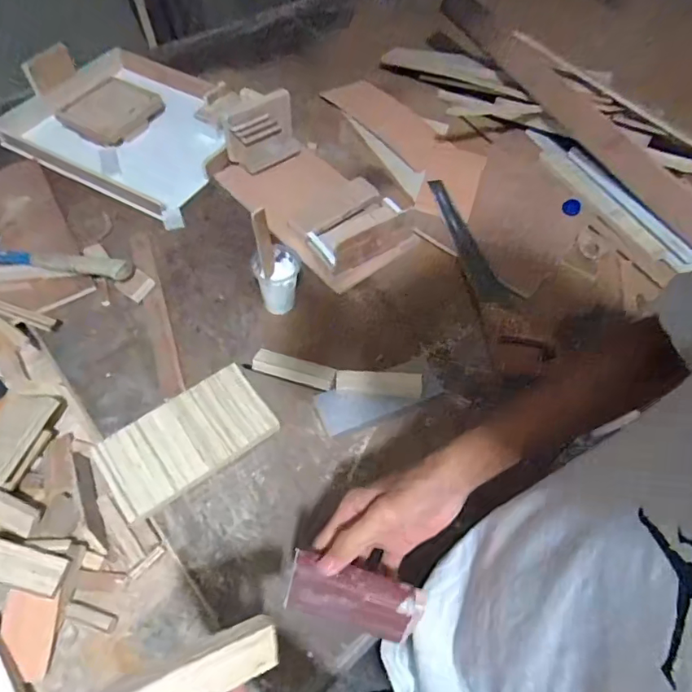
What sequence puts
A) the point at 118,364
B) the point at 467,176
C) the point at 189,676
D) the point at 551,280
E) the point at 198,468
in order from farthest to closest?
the point at 467,176, the point at 551,280, the point at 118,364, the point at 198,468, the point at 189,676

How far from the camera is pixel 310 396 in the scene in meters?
0.69

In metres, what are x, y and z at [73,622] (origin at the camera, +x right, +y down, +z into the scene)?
(-0.315, 0.320, 0.584)

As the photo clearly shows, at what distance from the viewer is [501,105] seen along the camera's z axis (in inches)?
39.25

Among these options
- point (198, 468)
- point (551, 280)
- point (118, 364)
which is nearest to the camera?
point (198, 468)

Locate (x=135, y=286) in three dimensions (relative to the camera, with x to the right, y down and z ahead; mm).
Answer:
(-323, -91, 775)

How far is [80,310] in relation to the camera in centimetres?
76.8

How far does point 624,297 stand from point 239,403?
24.20 inches

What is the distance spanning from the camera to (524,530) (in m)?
0.35

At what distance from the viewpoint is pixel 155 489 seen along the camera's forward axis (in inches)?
23.98

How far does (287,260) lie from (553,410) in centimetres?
42.7

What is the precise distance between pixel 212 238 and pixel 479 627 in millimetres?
696

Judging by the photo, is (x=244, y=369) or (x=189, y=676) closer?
(x=189, y=676)

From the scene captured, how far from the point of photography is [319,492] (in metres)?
0.63

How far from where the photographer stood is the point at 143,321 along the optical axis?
746mm

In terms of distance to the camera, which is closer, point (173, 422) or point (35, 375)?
point (173, 422)

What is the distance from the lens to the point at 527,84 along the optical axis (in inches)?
35.69

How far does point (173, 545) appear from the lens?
590 millimetres

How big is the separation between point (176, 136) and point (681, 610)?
1062 millimetres

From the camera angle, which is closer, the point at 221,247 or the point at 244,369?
the point at 244,369

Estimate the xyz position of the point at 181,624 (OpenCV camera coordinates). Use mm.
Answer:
(-190, 321, 582)

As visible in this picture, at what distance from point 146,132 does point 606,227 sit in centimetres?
88.1

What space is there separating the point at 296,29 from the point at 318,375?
41.89 inches
